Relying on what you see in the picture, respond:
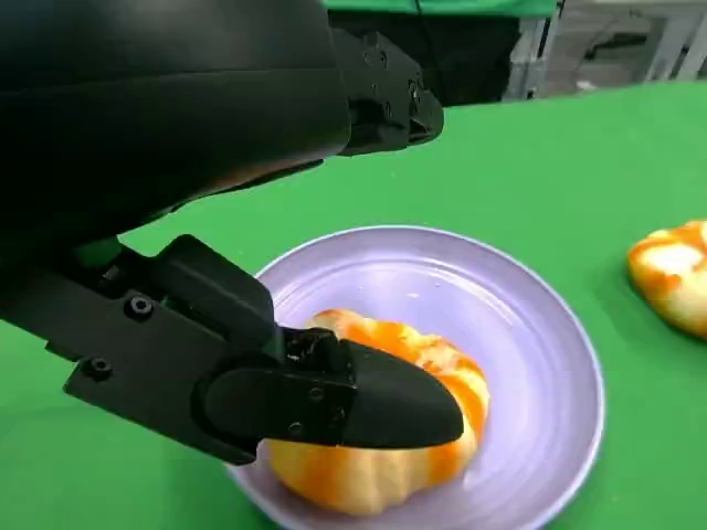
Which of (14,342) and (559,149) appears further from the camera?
(559,149)

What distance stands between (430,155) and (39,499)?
38.4cm

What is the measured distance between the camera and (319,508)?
0.171 m

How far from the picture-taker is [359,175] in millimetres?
404

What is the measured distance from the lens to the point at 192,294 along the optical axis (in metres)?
0.090

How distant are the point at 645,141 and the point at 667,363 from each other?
11.49 inches

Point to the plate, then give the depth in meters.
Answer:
(530, 299), 0.254 meters

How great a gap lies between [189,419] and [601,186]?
391mm

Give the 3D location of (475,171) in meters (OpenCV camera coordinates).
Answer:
(0.107, -0.088, 0.401)

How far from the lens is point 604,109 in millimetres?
494

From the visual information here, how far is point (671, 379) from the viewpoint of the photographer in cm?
23.0

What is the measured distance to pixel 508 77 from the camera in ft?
2.680

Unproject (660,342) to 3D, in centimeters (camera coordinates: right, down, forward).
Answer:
(17.4, 4.4, 24.9)

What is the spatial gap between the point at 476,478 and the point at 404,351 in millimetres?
64

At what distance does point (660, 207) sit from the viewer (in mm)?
350

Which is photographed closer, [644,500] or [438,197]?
[644,500]

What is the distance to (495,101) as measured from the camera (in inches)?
33.28

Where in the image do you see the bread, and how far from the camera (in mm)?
(387, 465), 166 mm

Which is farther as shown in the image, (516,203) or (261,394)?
(516,203)
